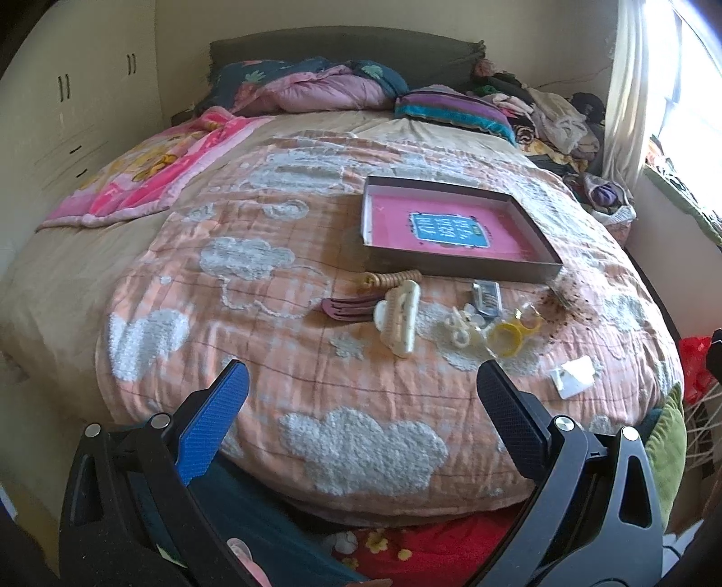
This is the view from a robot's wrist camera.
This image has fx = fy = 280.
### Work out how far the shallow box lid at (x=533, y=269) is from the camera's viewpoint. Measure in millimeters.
~335 millimeters

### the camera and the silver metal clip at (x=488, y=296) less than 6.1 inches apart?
no

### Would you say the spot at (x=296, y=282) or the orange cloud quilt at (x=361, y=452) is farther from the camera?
the spot at (x=296, y=282)

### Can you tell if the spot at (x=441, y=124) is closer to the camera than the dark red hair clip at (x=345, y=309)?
no

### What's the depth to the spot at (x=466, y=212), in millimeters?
~479 millimeters

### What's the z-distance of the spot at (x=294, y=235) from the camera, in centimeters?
~39.9 centimeters

